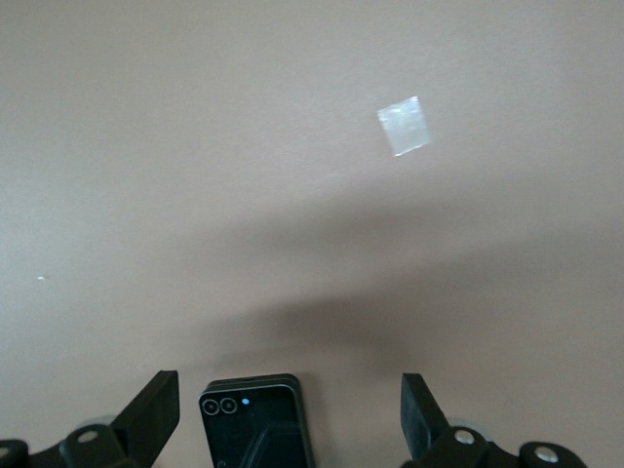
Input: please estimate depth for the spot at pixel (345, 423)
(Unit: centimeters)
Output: About 27.4 cm
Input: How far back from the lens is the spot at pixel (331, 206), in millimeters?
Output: About 246 mm
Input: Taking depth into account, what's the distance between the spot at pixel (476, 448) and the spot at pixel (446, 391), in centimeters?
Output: About 17.7 cm
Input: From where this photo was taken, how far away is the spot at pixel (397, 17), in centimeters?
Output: About 22.2 cm
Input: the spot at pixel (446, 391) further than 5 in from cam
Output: Yes
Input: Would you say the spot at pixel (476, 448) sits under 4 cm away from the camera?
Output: No
